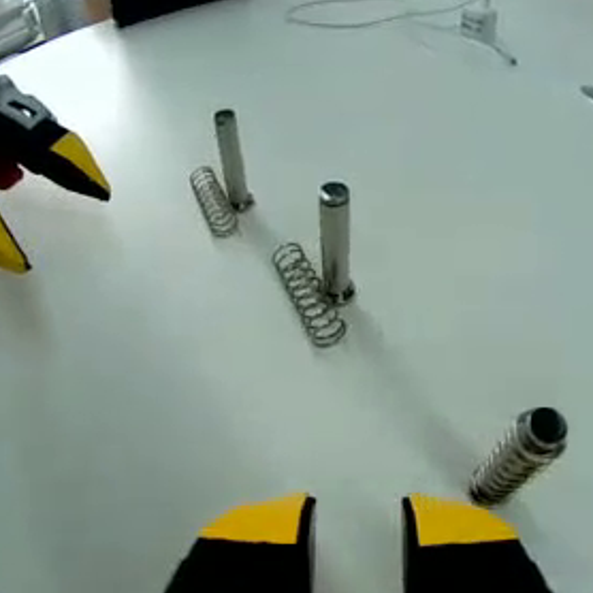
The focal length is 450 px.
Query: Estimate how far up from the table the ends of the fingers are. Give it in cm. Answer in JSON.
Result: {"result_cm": 2.1}
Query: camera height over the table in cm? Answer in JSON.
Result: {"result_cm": 15.6}
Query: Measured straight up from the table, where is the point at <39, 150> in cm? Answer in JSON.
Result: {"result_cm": 5.4}
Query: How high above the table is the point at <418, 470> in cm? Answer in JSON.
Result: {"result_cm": 0.0}
